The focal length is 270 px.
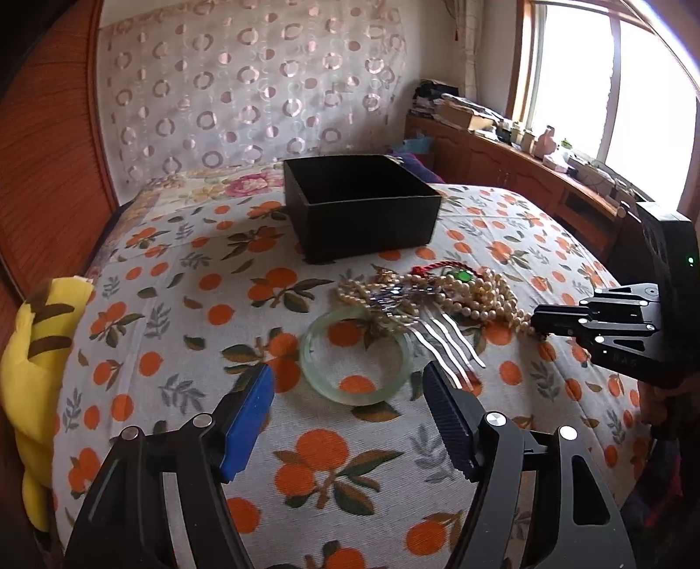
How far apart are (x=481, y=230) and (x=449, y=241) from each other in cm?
6.8

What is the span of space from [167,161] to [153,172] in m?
0.147

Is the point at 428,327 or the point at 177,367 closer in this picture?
the point at 177,367

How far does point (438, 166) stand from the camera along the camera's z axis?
1.766 meters

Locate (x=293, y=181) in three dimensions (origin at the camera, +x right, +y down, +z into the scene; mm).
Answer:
(-50, -105, 222)

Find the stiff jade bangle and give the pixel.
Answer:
(357, 350)

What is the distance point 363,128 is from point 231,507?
7.532ft

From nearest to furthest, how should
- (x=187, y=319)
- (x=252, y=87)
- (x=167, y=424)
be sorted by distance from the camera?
1. (x=167, y=424)
2. (x=187, y=319)
3. (x=252, y=87)

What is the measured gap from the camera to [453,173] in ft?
5.415

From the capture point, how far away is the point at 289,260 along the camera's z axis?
0.768ft

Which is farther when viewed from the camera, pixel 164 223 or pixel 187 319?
pixel 164 223

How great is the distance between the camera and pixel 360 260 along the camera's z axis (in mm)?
239

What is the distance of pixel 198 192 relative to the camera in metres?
0.961

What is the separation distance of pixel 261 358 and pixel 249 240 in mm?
139

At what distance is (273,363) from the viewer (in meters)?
0.162

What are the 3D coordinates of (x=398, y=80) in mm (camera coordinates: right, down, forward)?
(398, -1750, 1618)

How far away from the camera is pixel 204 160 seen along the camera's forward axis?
5.315 feet

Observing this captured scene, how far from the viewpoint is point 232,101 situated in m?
1.394
